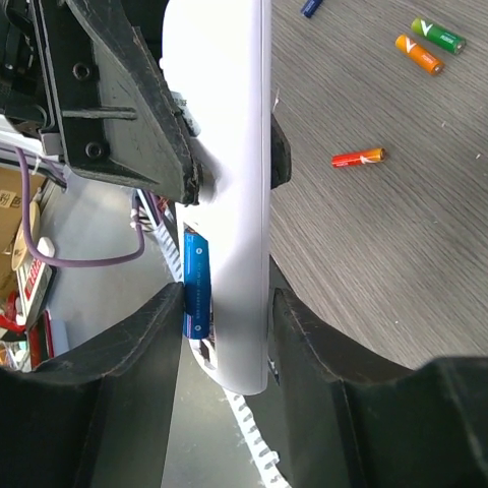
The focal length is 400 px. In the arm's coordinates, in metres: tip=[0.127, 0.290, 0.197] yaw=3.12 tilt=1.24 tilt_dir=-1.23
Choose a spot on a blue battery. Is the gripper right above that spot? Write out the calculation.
Blue battery: at (196, 246)
Where the gripper would land: (227, 291)
Offset right in the image ≈ 0.005 m, after correcting for the viewing angle (in raw pixels, the point is left of the landing spot)
Offset up in the image ≈ 0.013 m
Image right, in the arm's axes = (cos(yaw), sin(yaw)) = (cos(3.12), sin(3.12)) = (-1.000, 0.022)
Image up, in the arm's axes = (-sin(yaw), cos(yaw)) = (-0.022, -1.000)
Move = offset right × image right + offset up × image up = 0.005 × (-1.000, 0.022) + 0.013 × (-0.022, -1.000) = (-0.005, -0.013) m
New position = tip + move = (0.127, 0.290) + (-0.005, -0.013) = (0.122, 0.277) m
Length of the move = √((-0.005)² + (-0.013)²) = 0.014 m
Lined up (within 0.02 m)? 0.014 < 0.02, so yes
